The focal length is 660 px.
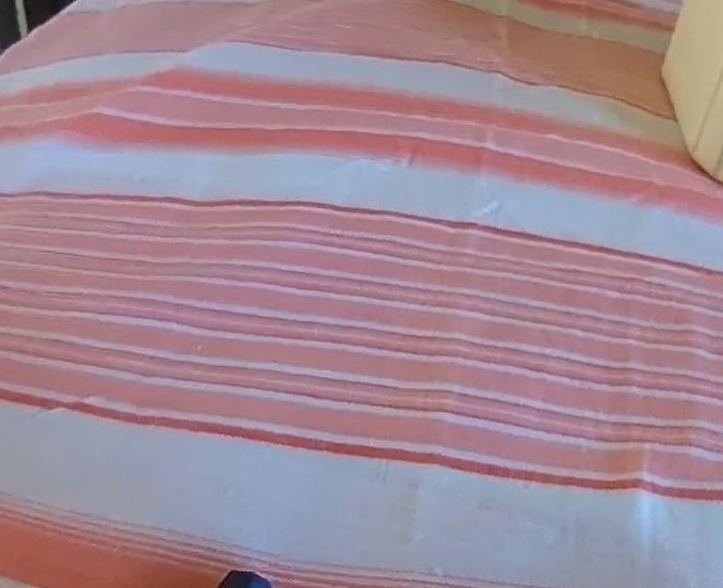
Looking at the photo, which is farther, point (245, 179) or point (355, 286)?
point (245, 179)

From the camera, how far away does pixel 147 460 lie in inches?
5.41

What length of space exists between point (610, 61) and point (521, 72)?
5.5 centimetres

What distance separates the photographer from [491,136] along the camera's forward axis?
231mm

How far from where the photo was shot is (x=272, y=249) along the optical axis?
18.6 cm

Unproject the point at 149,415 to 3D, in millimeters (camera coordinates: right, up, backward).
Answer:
(-50, -26, -146)

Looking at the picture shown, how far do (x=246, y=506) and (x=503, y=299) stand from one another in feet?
0.279

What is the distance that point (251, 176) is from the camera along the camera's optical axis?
213mm

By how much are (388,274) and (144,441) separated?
0.252 feet

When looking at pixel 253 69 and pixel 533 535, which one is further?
pixel 253 69

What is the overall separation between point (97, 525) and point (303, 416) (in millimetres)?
52

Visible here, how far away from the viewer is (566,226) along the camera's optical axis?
7.59 inches

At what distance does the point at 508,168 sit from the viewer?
0.216m

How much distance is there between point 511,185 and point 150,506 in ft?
0.476

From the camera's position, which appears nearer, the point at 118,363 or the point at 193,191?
the point at 118,363

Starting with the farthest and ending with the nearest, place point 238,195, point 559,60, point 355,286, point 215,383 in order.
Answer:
point 559,60 → point 238,195 → point 355,286 → point 215,383

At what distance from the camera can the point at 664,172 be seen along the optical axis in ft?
0.728

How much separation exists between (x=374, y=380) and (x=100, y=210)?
0.115m

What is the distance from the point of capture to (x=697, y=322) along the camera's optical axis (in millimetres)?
164

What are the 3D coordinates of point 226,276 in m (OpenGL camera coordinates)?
(-0.037, 0.005, -0.179)

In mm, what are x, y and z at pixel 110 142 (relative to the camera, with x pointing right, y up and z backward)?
(-98, 59, -235)

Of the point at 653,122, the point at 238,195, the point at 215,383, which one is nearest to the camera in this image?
the point at 215,383

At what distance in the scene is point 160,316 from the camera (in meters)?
0.169
